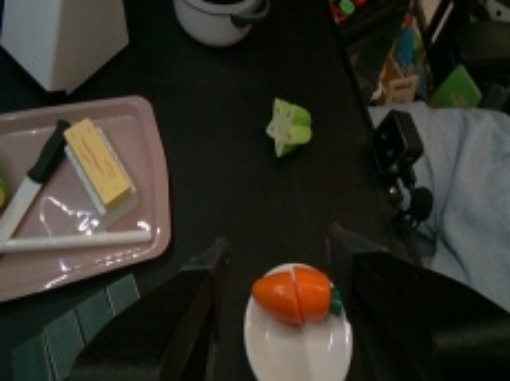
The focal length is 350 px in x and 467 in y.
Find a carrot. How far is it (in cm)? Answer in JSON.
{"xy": [296, 295], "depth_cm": 24.6}
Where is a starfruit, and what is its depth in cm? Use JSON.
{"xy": [291, 125], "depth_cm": 31.4}
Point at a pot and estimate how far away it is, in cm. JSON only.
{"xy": [218, 3], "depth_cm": 32.5}
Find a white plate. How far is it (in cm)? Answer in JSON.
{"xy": [296, 364], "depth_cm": 25.1}
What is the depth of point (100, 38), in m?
0.311
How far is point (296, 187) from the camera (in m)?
0.317
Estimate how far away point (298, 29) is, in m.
0.399
